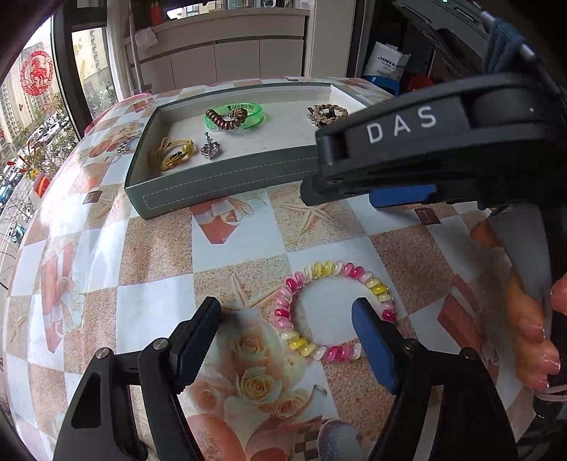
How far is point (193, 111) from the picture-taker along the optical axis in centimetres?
26.9

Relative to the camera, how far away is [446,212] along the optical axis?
0.18 metres

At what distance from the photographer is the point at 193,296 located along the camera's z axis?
0.413 feet

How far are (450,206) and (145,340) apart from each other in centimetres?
29.6

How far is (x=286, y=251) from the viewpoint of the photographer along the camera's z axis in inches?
5.81

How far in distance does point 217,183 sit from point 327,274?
106 mm

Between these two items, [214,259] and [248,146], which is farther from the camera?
[248,146]

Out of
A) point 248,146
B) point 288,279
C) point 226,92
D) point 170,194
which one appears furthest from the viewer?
point 226,92

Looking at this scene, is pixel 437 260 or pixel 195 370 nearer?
pixel 195 370

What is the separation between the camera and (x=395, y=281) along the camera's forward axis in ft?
0.45

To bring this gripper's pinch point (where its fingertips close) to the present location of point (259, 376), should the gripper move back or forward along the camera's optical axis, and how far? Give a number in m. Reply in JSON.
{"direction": "back", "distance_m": 0.030}

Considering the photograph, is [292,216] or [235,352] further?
[292,216]

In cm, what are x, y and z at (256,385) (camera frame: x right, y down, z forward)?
(-1.5, 7.6, 9.8)

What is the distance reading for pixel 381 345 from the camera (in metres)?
0.07

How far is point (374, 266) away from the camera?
143 mm

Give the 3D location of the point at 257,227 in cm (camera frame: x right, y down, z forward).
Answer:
(-2.0, -1.1, 15.8)

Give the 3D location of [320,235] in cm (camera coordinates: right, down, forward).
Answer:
(2.5, -0.5, 15.6)

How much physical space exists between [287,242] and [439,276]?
122 millimetres

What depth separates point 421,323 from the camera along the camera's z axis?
118 mm

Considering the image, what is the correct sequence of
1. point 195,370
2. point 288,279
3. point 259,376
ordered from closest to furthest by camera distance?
point 195,370 < point 259,376 < point 288,279

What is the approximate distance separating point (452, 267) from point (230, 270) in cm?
17.6

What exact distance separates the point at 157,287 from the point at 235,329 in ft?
0.20

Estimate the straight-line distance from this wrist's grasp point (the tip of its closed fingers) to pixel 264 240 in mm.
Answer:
45

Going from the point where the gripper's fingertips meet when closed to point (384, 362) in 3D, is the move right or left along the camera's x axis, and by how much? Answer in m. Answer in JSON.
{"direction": "right", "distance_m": 0.038}

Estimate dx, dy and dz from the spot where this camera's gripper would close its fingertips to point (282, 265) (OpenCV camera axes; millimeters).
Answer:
(-2, -20, 11)

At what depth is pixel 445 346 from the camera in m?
0.11

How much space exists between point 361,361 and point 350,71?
5.414 feet
